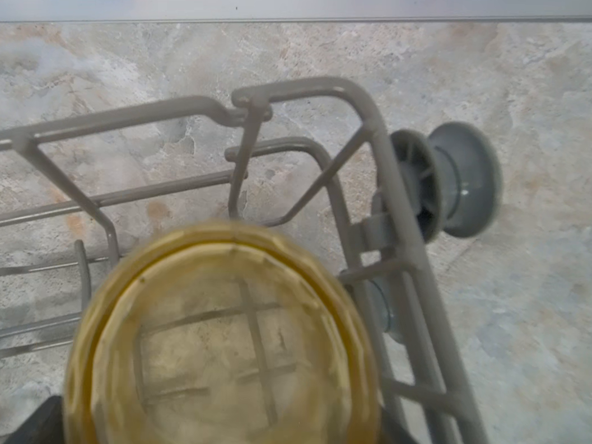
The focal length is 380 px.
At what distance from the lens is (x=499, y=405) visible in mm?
195

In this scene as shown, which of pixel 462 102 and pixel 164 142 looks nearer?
pixel 164 142

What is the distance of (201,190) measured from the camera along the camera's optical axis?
0.181m

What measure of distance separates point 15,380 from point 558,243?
10.27 inches

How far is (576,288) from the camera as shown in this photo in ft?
0.713

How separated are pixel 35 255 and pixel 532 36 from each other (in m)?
0.291

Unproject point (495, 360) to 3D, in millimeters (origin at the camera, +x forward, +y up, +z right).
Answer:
(199, -58, 86)

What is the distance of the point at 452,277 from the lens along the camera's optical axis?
0.667ft

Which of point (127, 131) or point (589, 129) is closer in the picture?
point (127, 131)

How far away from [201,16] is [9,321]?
0.183 metres

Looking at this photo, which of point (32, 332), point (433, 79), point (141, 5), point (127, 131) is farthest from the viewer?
point (433, 79)

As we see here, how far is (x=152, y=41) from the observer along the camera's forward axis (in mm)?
190

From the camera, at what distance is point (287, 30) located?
0.211 meters

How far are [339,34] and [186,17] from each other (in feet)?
0.289

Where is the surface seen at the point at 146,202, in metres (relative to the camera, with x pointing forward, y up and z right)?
(0.172, 0.009, -0.073)

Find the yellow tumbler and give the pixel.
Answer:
[225,332]

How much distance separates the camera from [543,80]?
0.242 meters

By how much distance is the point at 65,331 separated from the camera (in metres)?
0.150
